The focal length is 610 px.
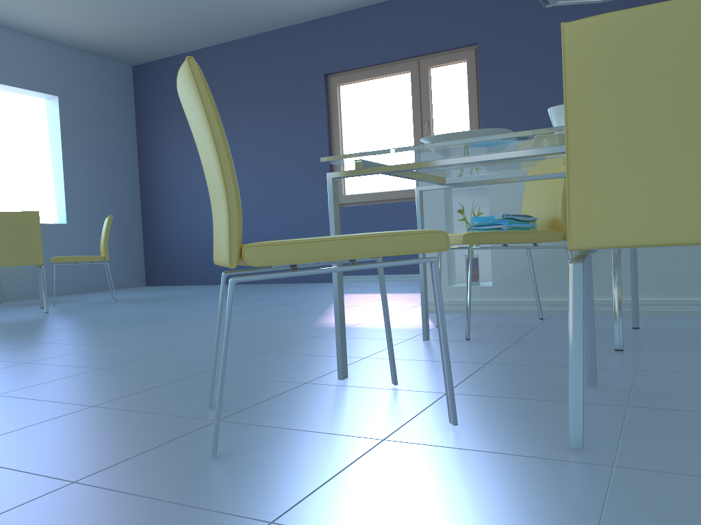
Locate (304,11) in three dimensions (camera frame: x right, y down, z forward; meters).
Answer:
(-0.42, -2.29, 5.52)

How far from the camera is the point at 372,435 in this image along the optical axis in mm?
1139

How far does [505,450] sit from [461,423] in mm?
168

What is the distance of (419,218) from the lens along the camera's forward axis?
2.16m

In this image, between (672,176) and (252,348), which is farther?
(252,348)

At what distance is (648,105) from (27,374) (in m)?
1.90

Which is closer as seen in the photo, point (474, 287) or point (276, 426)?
point (276, 426)

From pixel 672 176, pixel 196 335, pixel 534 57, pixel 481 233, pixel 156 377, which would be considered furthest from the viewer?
pixel 534 57

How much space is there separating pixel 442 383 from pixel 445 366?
15.0 inches

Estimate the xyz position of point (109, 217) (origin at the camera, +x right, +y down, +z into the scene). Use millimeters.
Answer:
(-1934, -360, 4880)

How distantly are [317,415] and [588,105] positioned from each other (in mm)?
802

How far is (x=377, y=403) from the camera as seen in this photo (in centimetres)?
136

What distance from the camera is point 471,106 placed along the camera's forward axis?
5.13m

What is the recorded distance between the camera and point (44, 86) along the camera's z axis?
589 cm

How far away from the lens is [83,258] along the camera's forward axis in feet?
15.7

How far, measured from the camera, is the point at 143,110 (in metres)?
6.82

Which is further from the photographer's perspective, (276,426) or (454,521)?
(276,426)

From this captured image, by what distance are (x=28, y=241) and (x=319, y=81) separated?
9.68 ft

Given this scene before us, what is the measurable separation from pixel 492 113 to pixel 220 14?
2601 mm

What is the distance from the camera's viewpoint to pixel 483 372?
162cm

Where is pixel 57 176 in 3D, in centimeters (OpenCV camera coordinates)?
(-293, -87, 608)

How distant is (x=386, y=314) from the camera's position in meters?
1.50

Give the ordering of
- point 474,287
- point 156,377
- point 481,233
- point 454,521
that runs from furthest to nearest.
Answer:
point 474,287 > point 481,233 > point 156,377 > point 454,521
